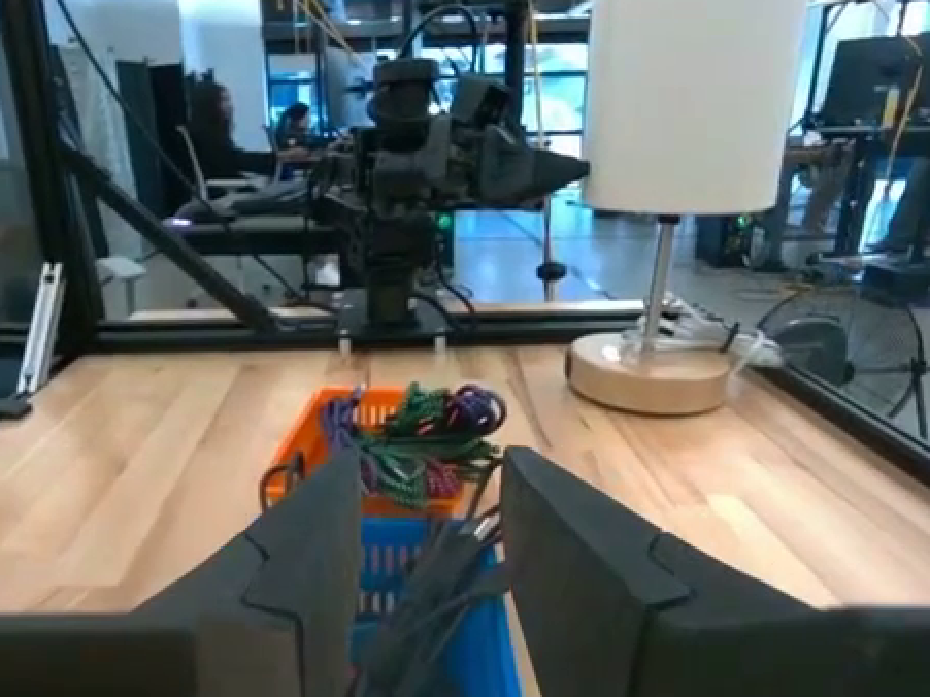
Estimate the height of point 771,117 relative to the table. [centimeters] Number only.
24.0
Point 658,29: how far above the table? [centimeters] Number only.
30.1
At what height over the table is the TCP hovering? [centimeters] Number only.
20.1
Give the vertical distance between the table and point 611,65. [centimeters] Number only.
27.9
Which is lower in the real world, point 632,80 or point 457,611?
point 457,611
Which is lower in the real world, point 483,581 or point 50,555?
point 50,555
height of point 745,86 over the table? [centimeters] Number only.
26.2
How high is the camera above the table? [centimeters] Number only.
25.8
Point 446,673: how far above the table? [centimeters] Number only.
4.5
